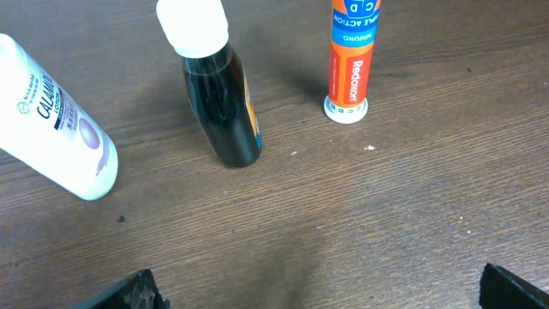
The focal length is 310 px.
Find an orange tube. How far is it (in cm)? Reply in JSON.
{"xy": [350, 61], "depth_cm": 20.1}
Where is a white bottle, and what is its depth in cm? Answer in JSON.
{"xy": [53, 121], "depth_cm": 17.2}
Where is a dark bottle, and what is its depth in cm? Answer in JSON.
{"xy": [220, 92], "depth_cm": 16.7}
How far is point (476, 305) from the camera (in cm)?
8.9
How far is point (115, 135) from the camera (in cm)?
25.1
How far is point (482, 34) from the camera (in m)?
0.295
